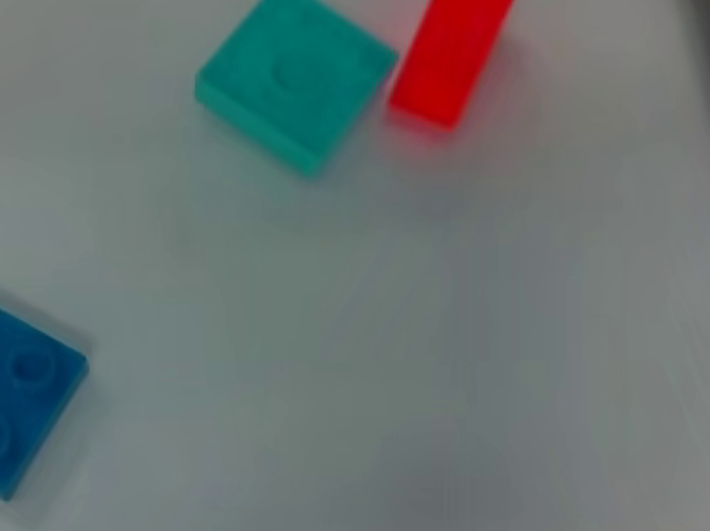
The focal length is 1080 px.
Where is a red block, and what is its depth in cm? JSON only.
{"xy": [444, 63], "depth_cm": 22.6}
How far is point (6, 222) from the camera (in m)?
0.223
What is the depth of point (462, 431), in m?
0.218
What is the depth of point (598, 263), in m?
0.231
